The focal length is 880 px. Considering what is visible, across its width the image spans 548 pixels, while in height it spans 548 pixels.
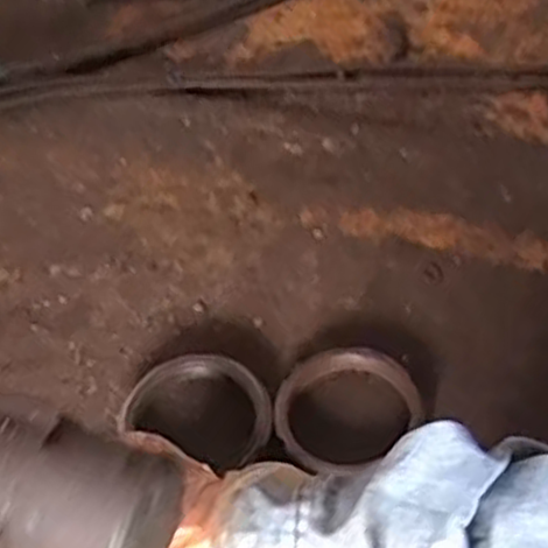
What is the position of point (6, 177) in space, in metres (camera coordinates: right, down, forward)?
(-0.370, -0.133, 1.226)

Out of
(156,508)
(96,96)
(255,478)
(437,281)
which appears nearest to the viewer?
(156,508)

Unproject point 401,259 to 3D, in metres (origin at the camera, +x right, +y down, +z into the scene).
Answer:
(0.155, -0.018, 1.073)

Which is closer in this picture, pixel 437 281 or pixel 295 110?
pixel 437 281

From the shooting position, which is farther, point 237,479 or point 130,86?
point 130,86

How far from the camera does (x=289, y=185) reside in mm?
1181

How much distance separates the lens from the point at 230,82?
134.3 centimetres

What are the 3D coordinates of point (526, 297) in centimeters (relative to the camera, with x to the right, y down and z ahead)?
(29.0, 2.7, 101.2)

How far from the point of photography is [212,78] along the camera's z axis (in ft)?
4.45

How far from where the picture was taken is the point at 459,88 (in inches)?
50.95

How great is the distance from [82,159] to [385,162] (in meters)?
0.42

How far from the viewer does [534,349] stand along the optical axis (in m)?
0.99

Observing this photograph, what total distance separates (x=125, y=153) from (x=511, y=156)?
530 millimetres

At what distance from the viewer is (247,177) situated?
119.7cm

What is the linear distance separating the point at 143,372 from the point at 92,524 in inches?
26.67

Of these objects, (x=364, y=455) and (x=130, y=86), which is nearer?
(x=364, y=455)

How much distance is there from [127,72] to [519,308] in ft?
2.37

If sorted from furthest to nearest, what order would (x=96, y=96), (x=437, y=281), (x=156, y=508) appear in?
(x=96, y=96) → (x=437, y=281) → (x=156, y=508)

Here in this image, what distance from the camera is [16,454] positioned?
1.122 ft

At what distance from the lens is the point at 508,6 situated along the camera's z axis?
1.45 metres

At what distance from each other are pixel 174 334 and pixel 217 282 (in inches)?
3.48

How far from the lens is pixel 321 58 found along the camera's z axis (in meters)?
1.39

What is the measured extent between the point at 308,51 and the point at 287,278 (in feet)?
1.60
